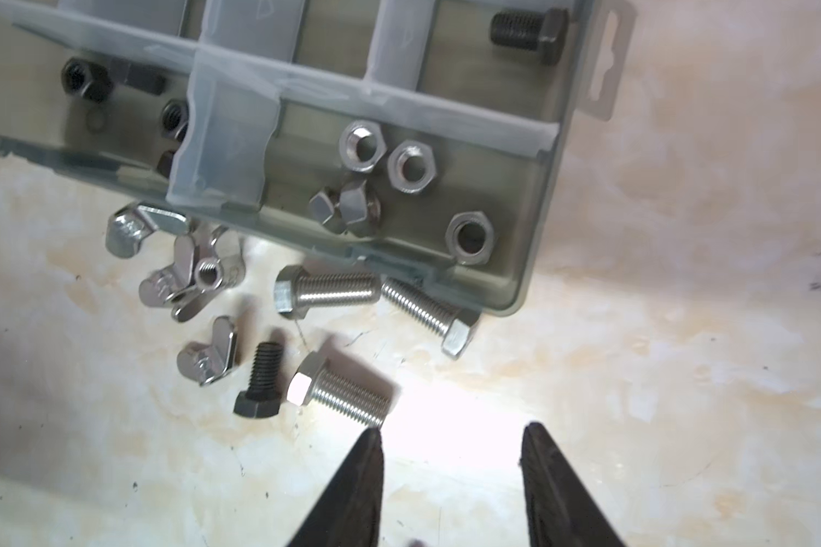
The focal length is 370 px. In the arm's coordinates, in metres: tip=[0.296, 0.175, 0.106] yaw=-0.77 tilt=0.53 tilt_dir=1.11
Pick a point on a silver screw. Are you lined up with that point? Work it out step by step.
Silver screw: pixel (338, 389)
Where the gripper would land: (490, 357)
Gap right in the picture ≈ -0.076 m
Gap up in the picture ≈ -0.017 m
Picture right, in the arm's axes = (cos(yaw), sin(yaw)) = (cos(-0.77), sin(-0.77)) = (0.718, -0.696)
Picture up, in the arm's axes = (-sin(yaw), cos(yaw)) = (0.696, 0.718)
Move = gap right × picture right + gap up × picture up = -0.076 × (0.718, -0.696) + (-0.017) × (0.696, 0.718) = (-0.066, 0.041) m
Target = tip + move = (0.296, 0.175) + (-0.066, 0.041) = (0.230, 0.216) m
Distance to move = √((-0.066)² + 0.041²) = 0.078 m
Lined up (within 0.02 m)? 0.078 ≥ 0.02, so no
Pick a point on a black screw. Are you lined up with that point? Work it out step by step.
Black screw: pixel (259, 381)
Where the gripper would land: (490, 357)
Gap right in the picture ≈ -0.122 m
Gap up in the picture ≈ -0.015 m
Picture right, in the arm's axes = (cos(yaw), sin(yaw)) = (cos(-0.77), sin(-0.77)) = (0.718, -0.696)
Picture up, in the arm's axes = (-sin(yaw), cos(yaw)) = (0.696, 0.718)
Move = gap right × picture right + gap up × picture up = -0.122 × (0.718, -0.696) + (-0.015) × (0.696, 0.718) = (-0.098, 0.074) m
Target = tip + move = (0.296, 0.175) + (-0.098, 0.074) = (0.198, 0.249) m
Distance to move = √((-0.098)² + 0.074²) = 0.123 m
Lined up (within 0.02 m)? 0.123 ≥ 0.02, so no
